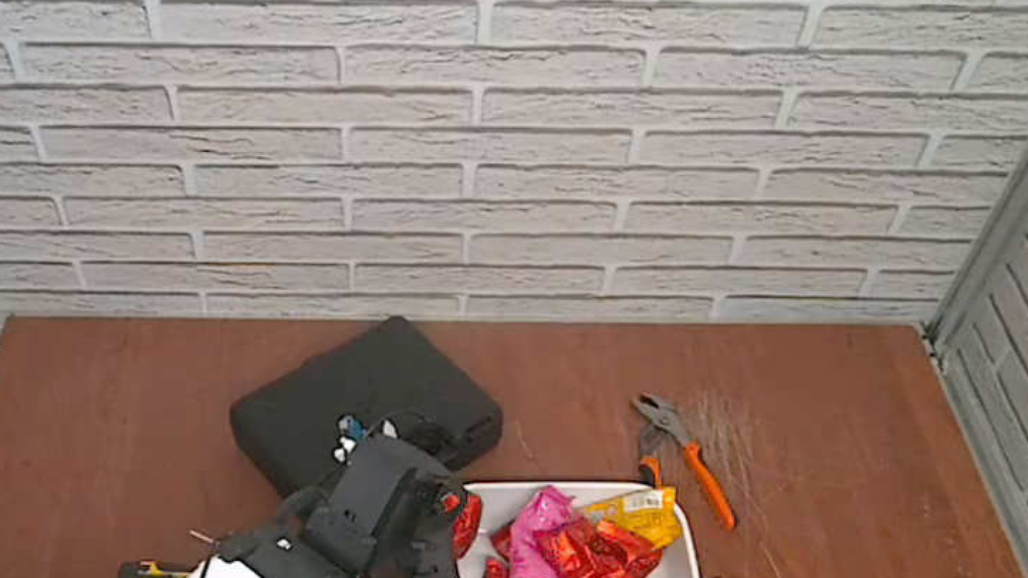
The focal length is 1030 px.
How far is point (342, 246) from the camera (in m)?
1.183
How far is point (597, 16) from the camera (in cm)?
97.5
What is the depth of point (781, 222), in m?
1.164
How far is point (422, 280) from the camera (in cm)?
123.0
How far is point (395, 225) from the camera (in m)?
1.164
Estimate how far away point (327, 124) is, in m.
1.072
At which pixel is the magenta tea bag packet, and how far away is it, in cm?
(544, 509), 98.2 cm
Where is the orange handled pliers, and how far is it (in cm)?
(660, 419), 113.6 cm
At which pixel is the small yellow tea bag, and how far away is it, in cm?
(649, 511), 96.9 cm
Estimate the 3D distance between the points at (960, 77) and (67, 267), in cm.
98.2
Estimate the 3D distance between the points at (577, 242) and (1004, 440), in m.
0.532
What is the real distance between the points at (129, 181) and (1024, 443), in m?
1.017
